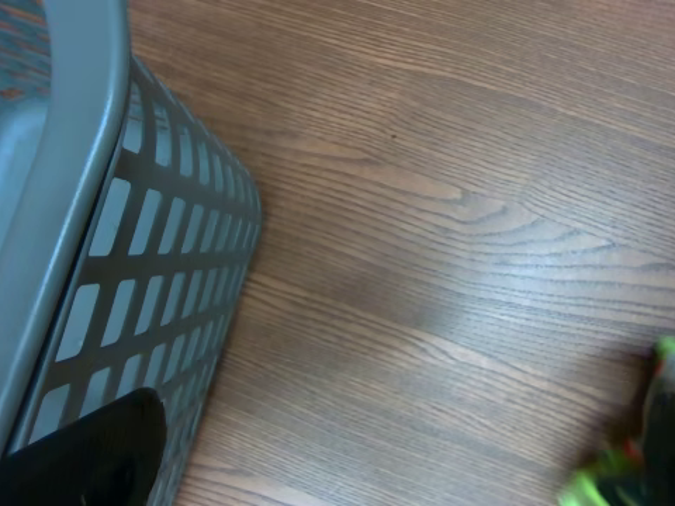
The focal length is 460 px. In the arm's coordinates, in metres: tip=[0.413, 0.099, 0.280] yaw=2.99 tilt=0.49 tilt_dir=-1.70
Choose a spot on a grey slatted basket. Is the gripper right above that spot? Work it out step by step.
Grey slatted basket: at (85, 138)
Going straight down, the gripper lands at: (403, 307)
Offset right in the image ≈ -0.073 m
Offset up in the image ≈ 0.061 m
Image right, in the arm's axes = (cos(yaw), sin(yaw)) = (cos(2.99), sin(2.99)) = (-0.989, 0.151)
Image up, in the arm's axes = (-sin(yaw), cos(yaw)) = (-0.151, -0.989)
Move = offset right × image right + offset up × image up = -0.073 × (-0.989, 0.151) + 0.061 × (-0.151, -0.989) = (0.063, -0.071) m
Goal = tip + move = (0.413, 0.099) + (0.063, -0.071) = (0.476, 0.028) m
Length of the move = √(0.063² + (-0.071)²) = 0.095 m
Lined up (within 0.02 m)? 0.095 ≥ 0.02, so no
